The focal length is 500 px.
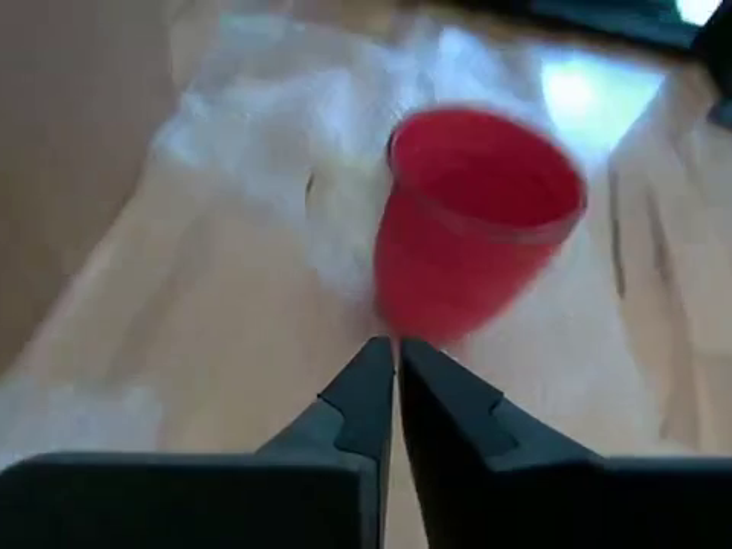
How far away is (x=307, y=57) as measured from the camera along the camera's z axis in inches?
17.28

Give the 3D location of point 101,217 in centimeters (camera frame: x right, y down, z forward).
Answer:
(-15.5, -3.3, 28.1)

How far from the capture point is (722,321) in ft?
1.055

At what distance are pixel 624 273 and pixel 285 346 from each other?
0.230m

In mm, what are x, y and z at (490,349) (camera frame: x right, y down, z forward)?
(69, 42, 279)

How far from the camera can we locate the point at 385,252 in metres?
0.236

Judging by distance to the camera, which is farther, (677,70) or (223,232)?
(677,70)

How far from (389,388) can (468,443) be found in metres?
0.022

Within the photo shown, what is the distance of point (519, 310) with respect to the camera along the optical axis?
11.82 inches

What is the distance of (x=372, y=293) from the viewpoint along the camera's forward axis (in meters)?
0.290

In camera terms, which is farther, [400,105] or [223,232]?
[400,105]

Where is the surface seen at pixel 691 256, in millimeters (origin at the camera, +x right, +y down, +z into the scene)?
(229, -12, 356)

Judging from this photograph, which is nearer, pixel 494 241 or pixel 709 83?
pixel 494 241

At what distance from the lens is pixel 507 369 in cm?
27.3

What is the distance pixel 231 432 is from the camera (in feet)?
0.745

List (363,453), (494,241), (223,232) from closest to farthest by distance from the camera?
1. (363,453)
2. (494,241)
3. (223,232)

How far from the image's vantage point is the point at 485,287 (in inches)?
8.41

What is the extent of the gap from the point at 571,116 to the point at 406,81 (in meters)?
0.149

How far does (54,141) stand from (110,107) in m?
0.051

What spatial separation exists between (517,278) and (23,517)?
0.197m

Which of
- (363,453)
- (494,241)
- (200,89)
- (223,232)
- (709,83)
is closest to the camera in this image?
(363,453)

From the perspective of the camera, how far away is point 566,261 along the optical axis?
333 millimetres

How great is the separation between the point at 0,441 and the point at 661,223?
1.404ft
